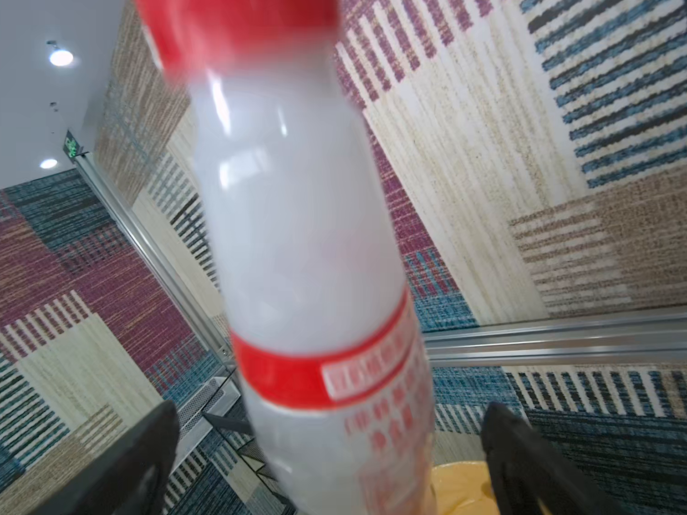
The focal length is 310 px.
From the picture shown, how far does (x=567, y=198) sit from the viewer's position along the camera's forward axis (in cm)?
27.2

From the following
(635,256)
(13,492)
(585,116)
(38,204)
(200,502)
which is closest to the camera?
(585,116)

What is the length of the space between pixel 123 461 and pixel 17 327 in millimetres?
728

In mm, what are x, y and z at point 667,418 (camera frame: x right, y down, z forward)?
(333, 155, 334)

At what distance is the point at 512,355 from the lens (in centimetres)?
34.5

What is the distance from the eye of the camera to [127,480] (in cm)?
7.2

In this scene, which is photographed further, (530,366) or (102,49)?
(102,49)

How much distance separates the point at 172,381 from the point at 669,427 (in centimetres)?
83.0

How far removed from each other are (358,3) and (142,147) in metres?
0.460

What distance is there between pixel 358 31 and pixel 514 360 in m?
0.351

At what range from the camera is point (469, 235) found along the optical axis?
33.0 centimetres

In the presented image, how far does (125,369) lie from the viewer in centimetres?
64.7

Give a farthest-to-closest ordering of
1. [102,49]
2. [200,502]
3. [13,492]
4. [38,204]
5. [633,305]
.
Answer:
[200,502] → [38,204] → [13,492] → [102,49] → [633,305]

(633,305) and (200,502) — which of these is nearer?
(633,305)

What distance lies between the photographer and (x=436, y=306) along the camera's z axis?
1.319ft

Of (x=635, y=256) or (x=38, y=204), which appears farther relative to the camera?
(x=38, y=204)

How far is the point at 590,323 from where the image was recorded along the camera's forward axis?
30.1 cm

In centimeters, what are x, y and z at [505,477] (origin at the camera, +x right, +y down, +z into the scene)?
(4.4, 5.7, 8.8)

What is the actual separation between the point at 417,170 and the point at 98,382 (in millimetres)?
720

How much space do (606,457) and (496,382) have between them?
5.58 inches

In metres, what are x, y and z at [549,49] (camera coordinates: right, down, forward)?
(0.149, -0.142, 0.227)

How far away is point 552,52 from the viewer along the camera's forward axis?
8.94 inches

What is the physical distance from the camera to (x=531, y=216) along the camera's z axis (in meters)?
0.293
